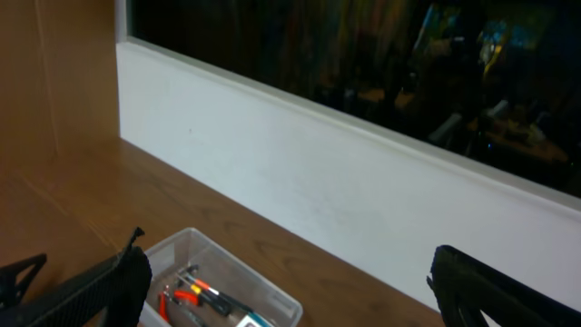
> Please report the distance between the lens and the point at (213, 113). Tell me briefly.
Depth: 849 mm.
> Tell me how far into the scene the point at (126, 155) sits, measured from the camera. Tell me briefly.
About 1058 mm.
> What distance separates the point at (412, 14) from the camera? Tell me briefly.
Estimated at 697 mm.
> From the camera, how far is the point at (194, 79)? Answer in a sentence.
I'd estimate 835 mm.
> What depth does the camera see the point at (487, 13) at? Tell me briefly.
Maybe 634 mm.
> Figure out the depth difference between the point at (155, 168) and the closer point at (193, 291)
Answer in a sentence.
It's 379 mm farther away.
